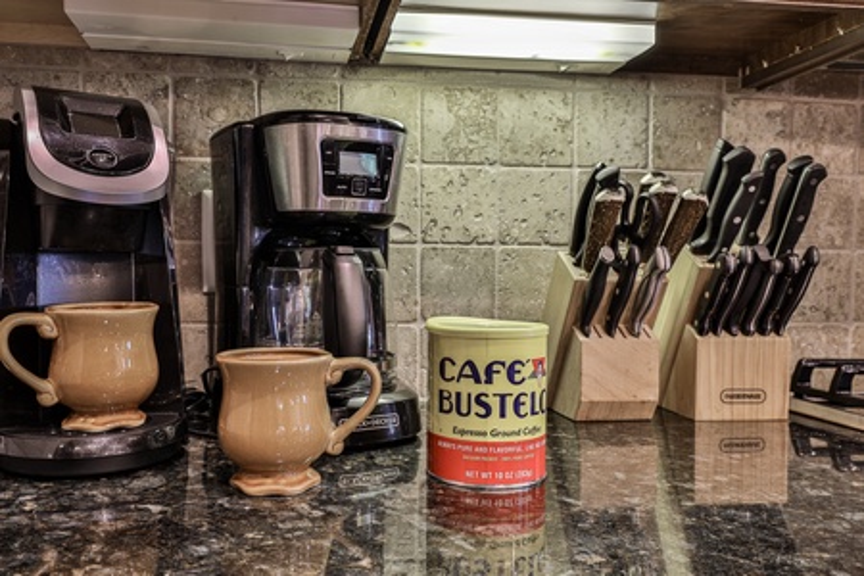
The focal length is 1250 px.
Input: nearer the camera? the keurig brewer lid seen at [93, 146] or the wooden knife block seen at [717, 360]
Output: the keurig brewer lid
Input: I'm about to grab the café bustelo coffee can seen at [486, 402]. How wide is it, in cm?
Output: about 9.9 cm
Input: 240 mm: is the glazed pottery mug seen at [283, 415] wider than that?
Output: no
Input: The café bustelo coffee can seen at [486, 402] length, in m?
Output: about 0.142 m
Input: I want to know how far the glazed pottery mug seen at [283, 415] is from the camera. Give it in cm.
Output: about 102.6 cm
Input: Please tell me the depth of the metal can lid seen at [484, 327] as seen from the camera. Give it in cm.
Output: about 105.3 cm
